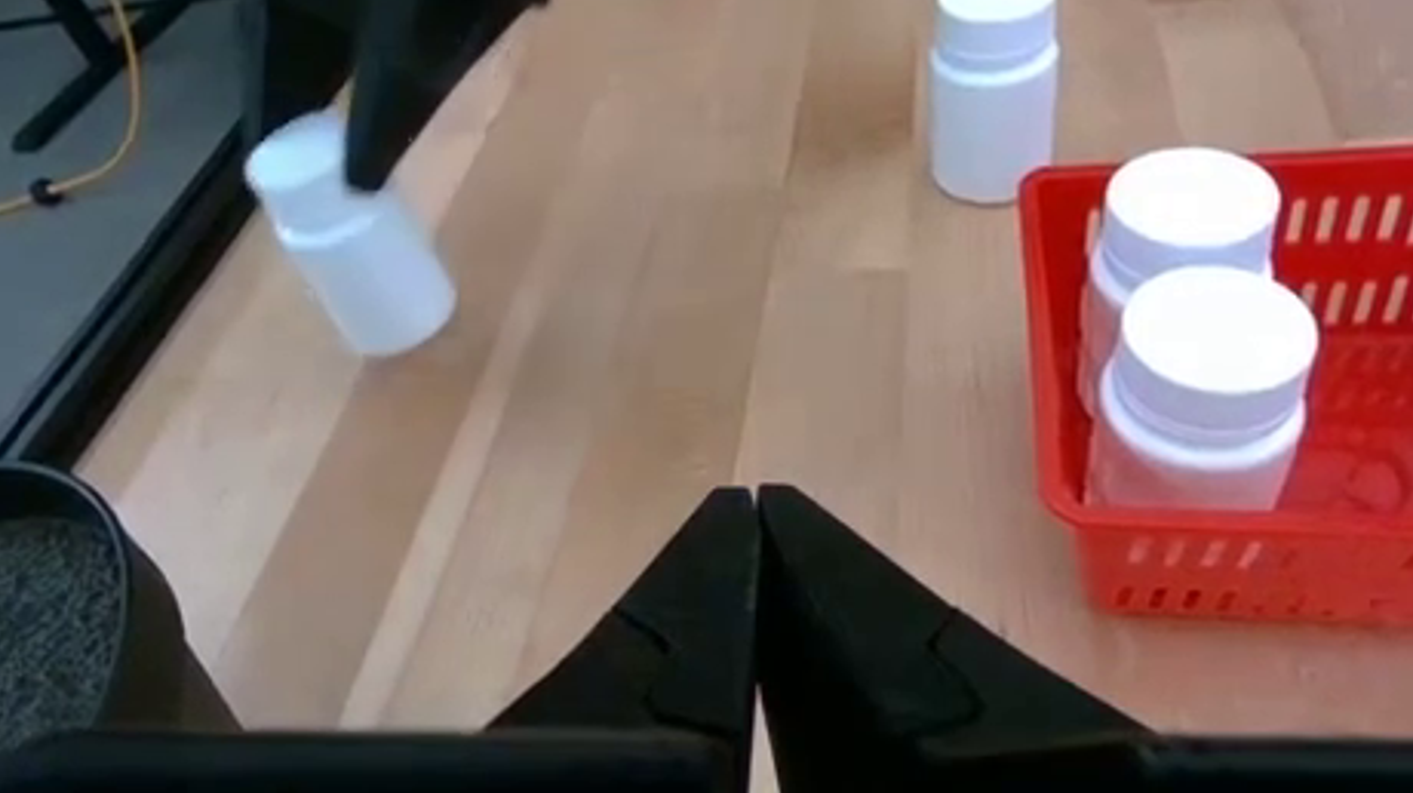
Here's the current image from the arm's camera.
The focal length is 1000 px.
1. From what you can see, is the white pill bottle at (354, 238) too wide to fit between fingers opened to 8cm?
No.
2. Say right or left: which way should the white pill bottle move to be centred horizontally in this photo?
Right.
